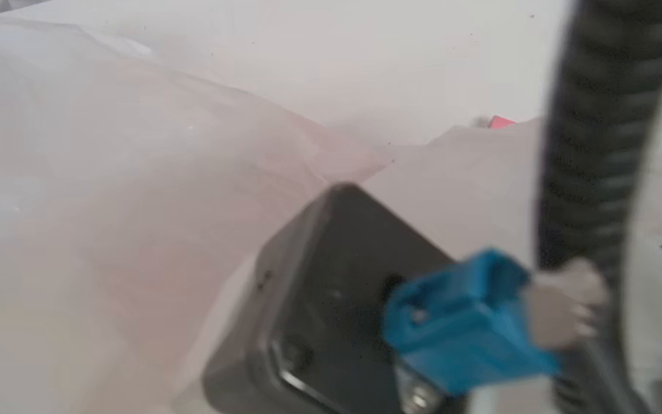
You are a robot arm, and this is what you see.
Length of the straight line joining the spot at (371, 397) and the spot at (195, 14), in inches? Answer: 15.0 inches
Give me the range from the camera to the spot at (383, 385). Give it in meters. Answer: 0.072 meters
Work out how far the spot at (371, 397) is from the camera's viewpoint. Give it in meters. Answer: 0.071 meters
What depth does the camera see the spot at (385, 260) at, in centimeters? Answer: 8.0 centimeters
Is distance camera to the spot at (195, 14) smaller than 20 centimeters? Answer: no
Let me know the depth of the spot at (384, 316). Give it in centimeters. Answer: 7.6 centimeters
